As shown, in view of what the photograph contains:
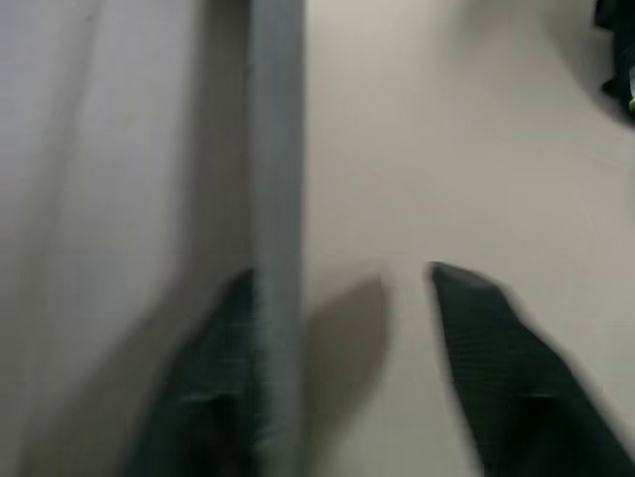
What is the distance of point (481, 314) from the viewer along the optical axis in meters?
0.08

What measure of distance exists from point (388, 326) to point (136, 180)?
82 millimetres

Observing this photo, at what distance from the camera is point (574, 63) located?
0.16 metres

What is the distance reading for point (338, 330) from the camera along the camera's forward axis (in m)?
0.11

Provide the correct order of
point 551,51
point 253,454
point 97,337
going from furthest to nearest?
point 551,51
point 97,337
point 253,454

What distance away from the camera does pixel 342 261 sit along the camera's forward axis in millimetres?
114

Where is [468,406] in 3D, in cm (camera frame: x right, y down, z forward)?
(3.1, 3.4, 8.0)

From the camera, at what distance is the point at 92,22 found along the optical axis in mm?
123

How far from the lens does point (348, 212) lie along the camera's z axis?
12.0 cm

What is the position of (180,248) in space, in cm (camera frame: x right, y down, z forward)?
(-3.7, 0.2, 10.3)

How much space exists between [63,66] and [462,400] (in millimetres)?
146

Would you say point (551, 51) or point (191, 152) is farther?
point (551, 51)

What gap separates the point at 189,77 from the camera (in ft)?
0.40

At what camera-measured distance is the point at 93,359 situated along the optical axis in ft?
0.30

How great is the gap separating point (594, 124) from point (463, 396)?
0.13 metres

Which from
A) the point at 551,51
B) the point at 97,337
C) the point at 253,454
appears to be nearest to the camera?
the point at 253,454

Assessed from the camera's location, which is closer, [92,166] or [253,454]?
[253,454]

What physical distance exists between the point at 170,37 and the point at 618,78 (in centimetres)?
16.6

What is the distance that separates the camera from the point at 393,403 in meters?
0.10

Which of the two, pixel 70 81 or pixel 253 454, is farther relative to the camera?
pixel 70 81

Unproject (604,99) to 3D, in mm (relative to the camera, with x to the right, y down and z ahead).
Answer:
(115, -56, 156)

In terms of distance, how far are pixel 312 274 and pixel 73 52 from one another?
10.2cm
